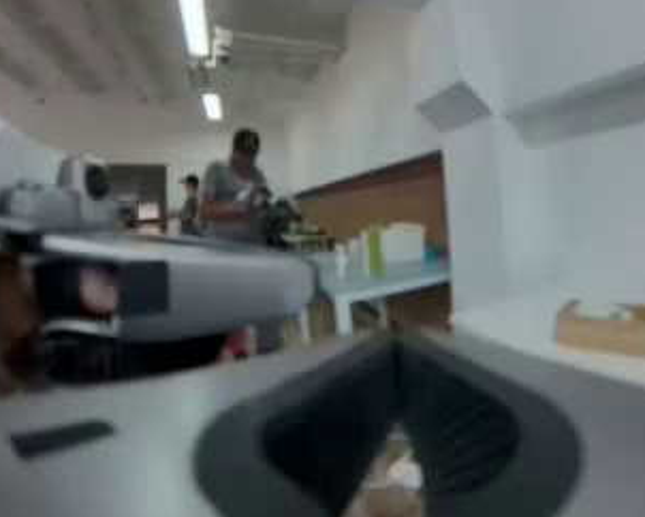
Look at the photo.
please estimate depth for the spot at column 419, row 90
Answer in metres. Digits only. 1.269
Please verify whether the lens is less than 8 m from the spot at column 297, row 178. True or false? true
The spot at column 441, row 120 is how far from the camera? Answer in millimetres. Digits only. 1297
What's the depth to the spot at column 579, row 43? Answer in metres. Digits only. 0.623
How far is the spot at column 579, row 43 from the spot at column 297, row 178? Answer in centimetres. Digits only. 498.6
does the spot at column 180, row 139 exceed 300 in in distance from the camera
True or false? false
